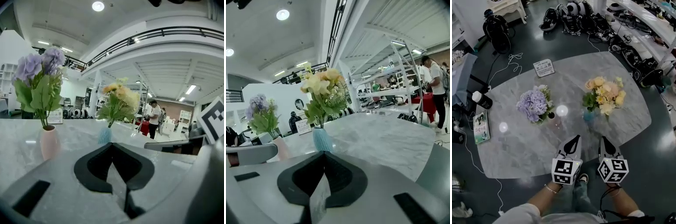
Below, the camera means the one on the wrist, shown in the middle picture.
Is the camera more than 500cm away from pixel (373, 64)?
[A] Yes [B] No
B
Distance of the blue vase at (323, 138) relative to the yellow flowers at (321, 86)?
[A] 15.0cm [B] 4.5cm [C] 8.3cm [D] 2.5cm
A
Could you work out the distance between pixel (385, 119) and pixel (371, 130)?
[A] 39.6cm [B] 20.1cm [C] 28.2cm [D] 14.3cm
D
How far is pixel (295, 148) from pixel (287, 82)?
[A] 591.0cm [B] 375.3cm
A
Length of the straight line joining pixel (321, 47) and pixel (281, 140)?
[A] 655.1cm [B] 64.7cm [C] 140.0cm [D] 302.8cm
A
Camera distance of the blue vase at (323, 138)?
[A] 46.0cm [B] 21.5cm
B
Give me the range from the camera to pixel (321, 47).
[A] 444.7cm [B] 279.7cm [C] 175.9cm
A
